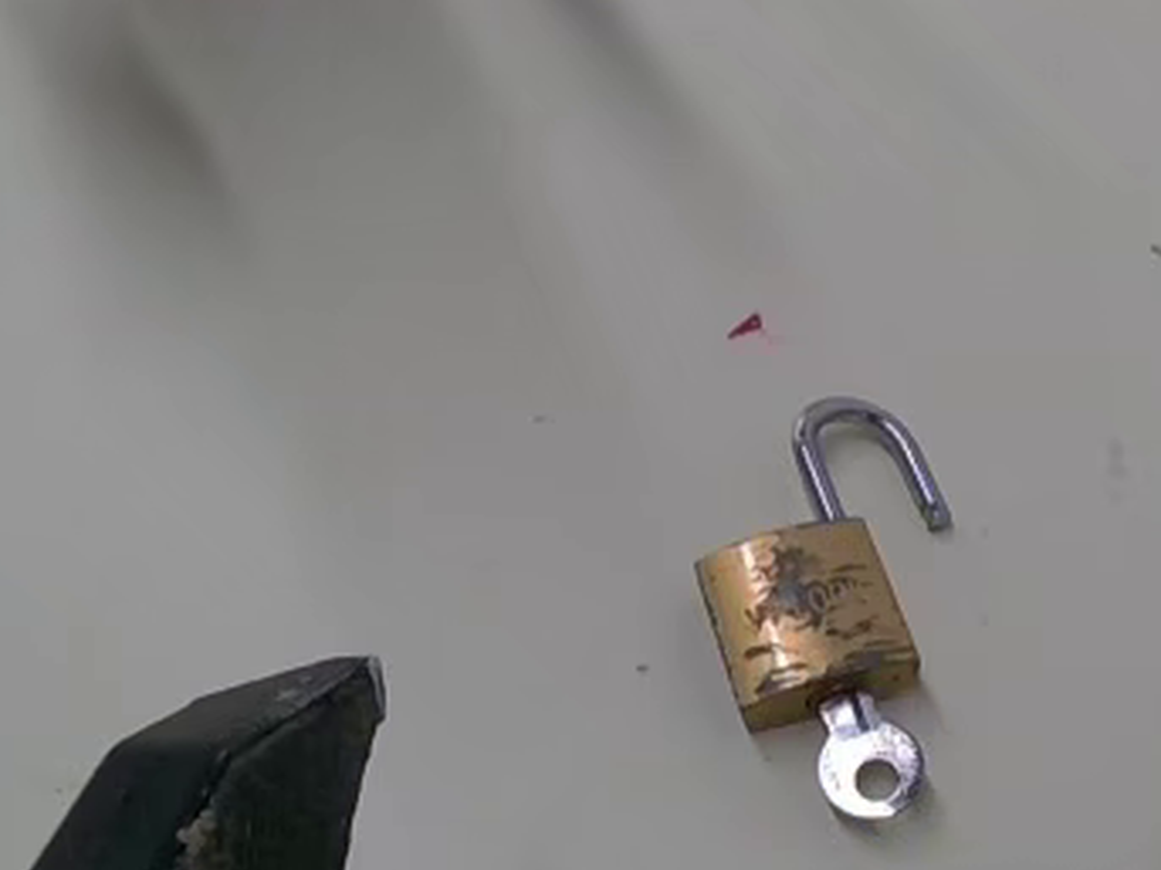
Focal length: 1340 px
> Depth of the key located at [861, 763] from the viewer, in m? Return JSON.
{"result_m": 0.174}
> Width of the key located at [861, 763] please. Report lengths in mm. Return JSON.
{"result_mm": 13}
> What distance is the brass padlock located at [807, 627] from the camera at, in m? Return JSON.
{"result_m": 0.173}
